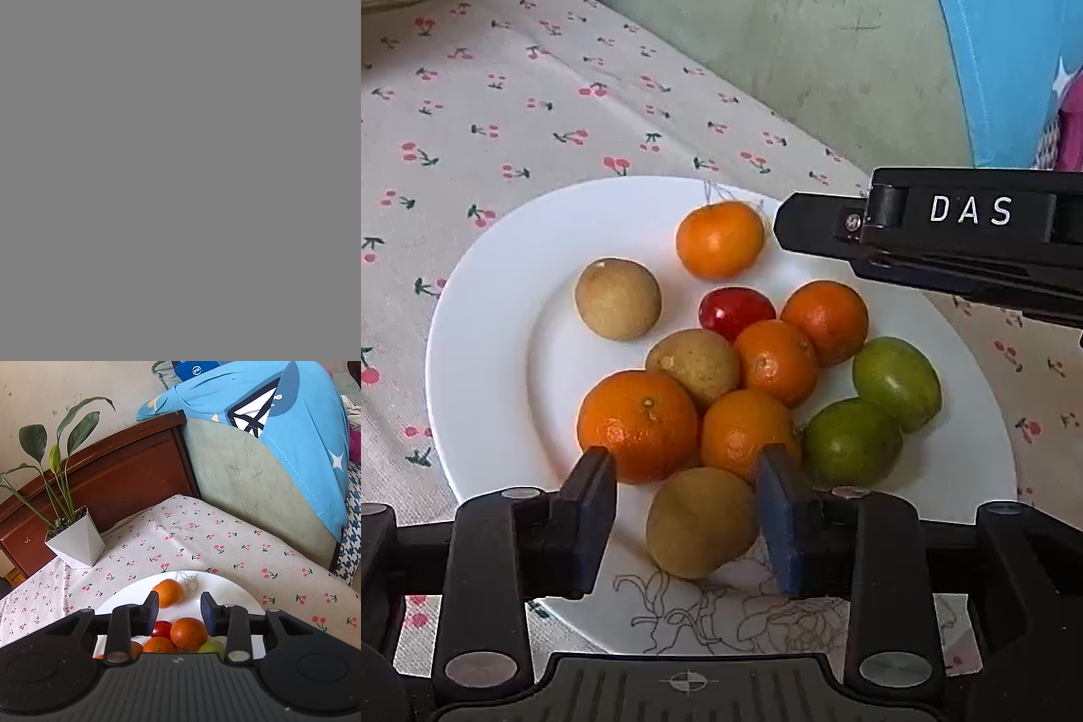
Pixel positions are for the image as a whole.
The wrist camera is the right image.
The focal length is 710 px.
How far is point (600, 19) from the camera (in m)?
0.423
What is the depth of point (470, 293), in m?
0.211
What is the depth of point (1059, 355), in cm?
32.0
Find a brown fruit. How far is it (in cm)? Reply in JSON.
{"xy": [701, 522], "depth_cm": 16.8}
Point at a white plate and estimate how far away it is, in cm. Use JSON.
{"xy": [481, 359], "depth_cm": 19.8}
